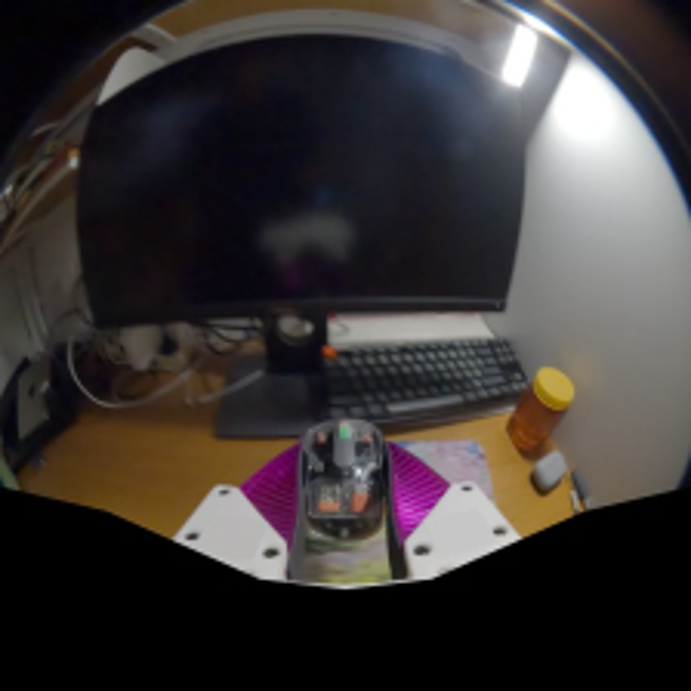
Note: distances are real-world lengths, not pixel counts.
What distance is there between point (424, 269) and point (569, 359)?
11.35 inches

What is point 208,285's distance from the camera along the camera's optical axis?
0.800ft

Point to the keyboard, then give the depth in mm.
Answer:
[433, 377], 387 mm

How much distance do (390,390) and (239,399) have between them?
23.2 centimetres

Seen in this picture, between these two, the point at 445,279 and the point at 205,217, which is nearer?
the point at 205,217

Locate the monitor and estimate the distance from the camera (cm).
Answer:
(294, 186), 20.9 cm

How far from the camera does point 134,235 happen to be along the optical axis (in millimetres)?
197

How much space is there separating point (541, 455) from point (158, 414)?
63.5 cm

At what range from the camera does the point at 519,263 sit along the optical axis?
40.3 centimetres

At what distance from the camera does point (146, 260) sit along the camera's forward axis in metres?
0.215

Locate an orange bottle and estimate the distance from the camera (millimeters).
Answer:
(541, 411), 296 millimeters

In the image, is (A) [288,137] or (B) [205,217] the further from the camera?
(B) [205,217]

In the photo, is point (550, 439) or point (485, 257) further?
point (550, 439)

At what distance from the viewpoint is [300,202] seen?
0.218 m

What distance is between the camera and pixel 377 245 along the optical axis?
250mm

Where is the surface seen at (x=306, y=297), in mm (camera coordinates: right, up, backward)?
(-39, 47, -268)

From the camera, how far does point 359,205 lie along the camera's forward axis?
0.227 m

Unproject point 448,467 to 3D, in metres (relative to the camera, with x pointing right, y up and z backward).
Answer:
(0.140, -0.167, -0.321)

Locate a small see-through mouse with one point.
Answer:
[343,479]

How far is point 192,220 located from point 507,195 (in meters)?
0.336

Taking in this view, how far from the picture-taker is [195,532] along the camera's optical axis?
0.204 feet

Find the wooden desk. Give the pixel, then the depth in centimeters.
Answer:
(155, 470), 27.7 centimeters
